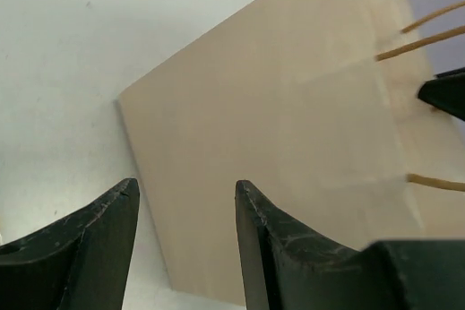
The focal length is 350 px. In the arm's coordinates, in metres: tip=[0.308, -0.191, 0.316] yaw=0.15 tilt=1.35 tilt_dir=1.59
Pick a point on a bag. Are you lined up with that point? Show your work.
Bag: pixel (283, 101)
Where the gripper would land if it went straight down: (58, 259)
Error right in the picture ≈ 0.099 m
Error up in the picture ≈ 0.093 m
Picture right, in the arm's axes = (cos(yaw), sin(yaw)) = (cos(0.15), sin(0.15)) = (0.989, 0.149)
Picture up, in the arm's axes = (-sin(yaw), cos(yaw)) = (-0.149, 0.989)
Move = error right × picture right + error up × picture up = 0.099 × (0.989, 0.149) + 0.093 × (-0.149, 0.989) = (0.084, 0.107) m
New position = tip + move = (0.308, -0.191) + (0.084, 0.107) = (0.392, -0.084) m
Length of the move = √(0.084² + 0.107²) = 0.136 m
Lined up (within 0.02 m)? 0.136 ≥ 0.02, so no
